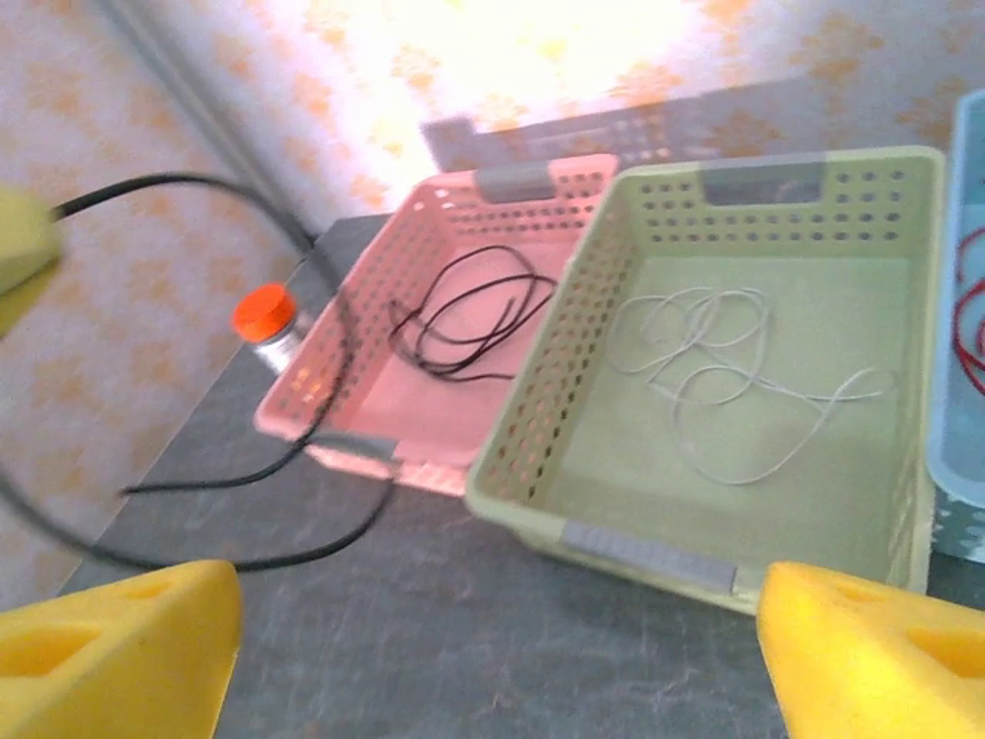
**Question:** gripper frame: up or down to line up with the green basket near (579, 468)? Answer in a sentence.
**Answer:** You'd move down.

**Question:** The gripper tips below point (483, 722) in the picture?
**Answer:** No.

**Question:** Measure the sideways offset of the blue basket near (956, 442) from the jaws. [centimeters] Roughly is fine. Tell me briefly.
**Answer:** Maybe 25 cm right.

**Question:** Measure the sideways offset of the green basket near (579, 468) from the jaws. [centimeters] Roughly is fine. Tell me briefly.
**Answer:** Maybe 5 cm right.

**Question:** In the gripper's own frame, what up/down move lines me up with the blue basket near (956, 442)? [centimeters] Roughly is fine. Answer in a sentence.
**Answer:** It's 11 cm down in the gripper's frame.

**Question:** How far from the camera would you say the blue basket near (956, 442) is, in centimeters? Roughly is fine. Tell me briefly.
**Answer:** Estimated at 32 cm.

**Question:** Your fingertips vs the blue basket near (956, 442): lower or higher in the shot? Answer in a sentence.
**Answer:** The fingertips are lower in the shot.

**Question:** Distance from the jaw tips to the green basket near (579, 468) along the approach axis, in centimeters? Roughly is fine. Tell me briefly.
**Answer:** 26 cm more.

